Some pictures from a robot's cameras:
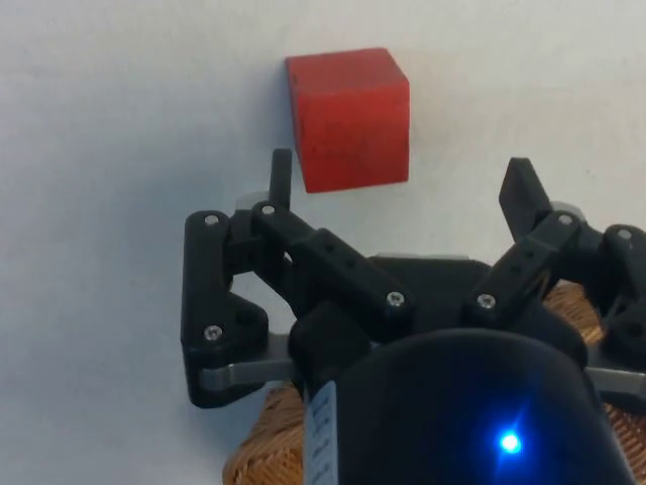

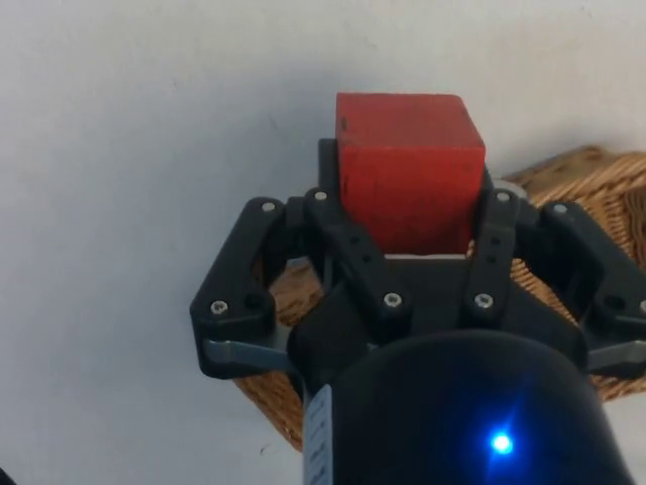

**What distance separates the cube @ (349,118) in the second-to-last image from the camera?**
25.9 cm

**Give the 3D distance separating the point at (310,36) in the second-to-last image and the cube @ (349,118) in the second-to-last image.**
5.8 cm

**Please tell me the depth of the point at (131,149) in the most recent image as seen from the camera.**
36.5 cm

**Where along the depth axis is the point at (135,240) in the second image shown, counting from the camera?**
40.6 cm

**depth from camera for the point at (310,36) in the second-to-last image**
29.1 cm

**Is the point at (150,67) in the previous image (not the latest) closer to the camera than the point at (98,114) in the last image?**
yes

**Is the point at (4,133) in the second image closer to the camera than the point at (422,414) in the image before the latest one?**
no

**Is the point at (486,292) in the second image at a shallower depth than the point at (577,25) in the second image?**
yes

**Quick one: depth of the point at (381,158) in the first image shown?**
27.4 cm

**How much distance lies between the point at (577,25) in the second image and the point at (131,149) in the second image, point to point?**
25.8 cm

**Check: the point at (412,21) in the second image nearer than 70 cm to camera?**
yes

